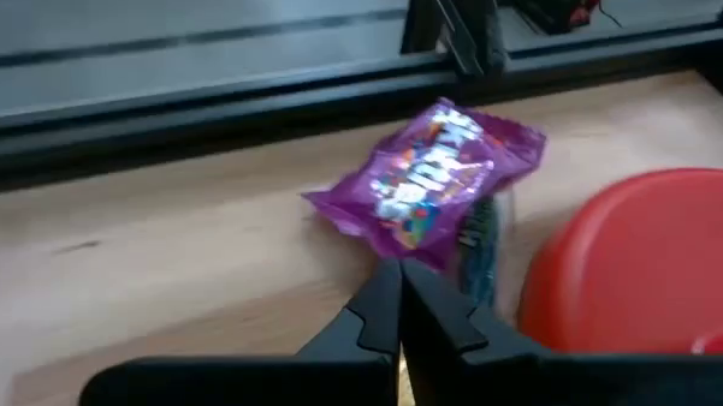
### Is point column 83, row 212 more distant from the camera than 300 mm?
No

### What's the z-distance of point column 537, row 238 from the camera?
153 mm

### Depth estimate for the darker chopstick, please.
No darker chopstick in view

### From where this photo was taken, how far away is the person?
Not visible

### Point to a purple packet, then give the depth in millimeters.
column 431, row 181, 142 mm

